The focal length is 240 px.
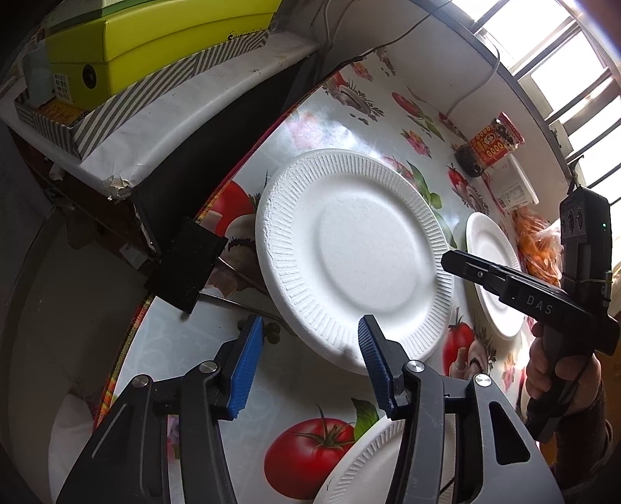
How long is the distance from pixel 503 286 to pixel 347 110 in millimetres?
249

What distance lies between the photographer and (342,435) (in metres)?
0.125

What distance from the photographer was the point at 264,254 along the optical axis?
4.88 inches

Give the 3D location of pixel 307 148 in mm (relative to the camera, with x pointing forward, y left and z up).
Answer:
(192, 1, 97)

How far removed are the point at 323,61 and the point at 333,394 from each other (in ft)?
1.882

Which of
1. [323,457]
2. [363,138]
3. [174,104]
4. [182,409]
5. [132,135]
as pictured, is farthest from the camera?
[363,138]

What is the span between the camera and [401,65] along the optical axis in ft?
1.160

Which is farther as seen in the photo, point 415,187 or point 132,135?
point 415,187

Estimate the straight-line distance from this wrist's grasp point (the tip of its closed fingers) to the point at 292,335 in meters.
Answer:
0.015

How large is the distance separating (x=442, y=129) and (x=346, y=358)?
1.568 ft

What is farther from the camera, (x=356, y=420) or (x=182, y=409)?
(x=356, y=420)

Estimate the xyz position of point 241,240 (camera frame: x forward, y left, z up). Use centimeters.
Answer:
(14.4, 4.1, 1.2)

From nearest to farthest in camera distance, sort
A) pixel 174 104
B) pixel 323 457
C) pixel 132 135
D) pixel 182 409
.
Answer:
pixel 182 409 → pixel 323 457 → pixel 132 135 → pixel 174 104

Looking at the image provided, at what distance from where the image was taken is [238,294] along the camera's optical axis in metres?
0.133

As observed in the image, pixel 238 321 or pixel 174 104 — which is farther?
pixel 174 104

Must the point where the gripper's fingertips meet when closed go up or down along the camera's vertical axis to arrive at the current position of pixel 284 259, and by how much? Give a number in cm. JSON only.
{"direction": "up", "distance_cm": 3.5}

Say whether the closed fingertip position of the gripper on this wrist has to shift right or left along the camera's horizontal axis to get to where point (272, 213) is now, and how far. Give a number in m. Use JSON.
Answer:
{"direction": "left", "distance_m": 0.021}

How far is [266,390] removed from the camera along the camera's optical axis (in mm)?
120

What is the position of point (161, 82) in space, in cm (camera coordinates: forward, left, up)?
(14.1, 13.6, 16.4)

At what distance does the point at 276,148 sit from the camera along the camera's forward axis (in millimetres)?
178

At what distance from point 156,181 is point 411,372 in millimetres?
248

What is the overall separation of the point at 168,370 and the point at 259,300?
0.222ft

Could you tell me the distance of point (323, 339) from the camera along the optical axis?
123 millimetres

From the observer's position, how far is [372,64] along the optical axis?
33.1 cm

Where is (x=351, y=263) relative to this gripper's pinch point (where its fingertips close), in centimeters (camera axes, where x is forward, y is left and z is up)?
(3.2, -3.0, 3.3)

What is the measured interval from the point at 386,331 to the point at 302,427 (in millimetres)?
84

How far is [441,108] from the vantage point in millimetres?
402
